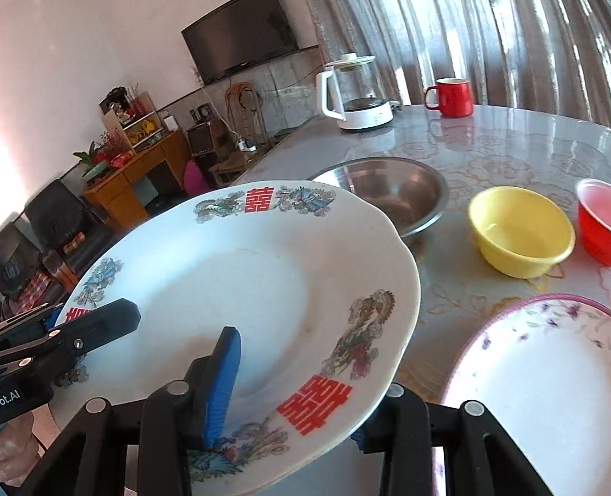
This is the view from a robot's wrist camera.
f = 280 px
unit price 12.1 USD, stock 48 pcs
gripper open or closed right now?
Partly open, around a plate
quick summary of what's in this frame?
A gripper is at a dining table with decorated white plates, several bowls, a red mug and a glass kettle, with a TV and desk in the background.
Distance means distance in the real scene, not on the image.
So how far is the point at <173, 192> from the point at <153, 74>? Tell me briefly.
I'd say 1360 mm.
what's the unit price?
12.1 USD
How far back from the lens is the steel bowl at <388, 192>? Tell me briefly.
About 321 mm.
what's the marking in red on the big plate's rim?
Red Chinese double-happiness characters
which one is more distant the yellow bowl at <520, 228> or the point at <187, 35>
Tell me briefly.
Farther: the point at <187, 35>
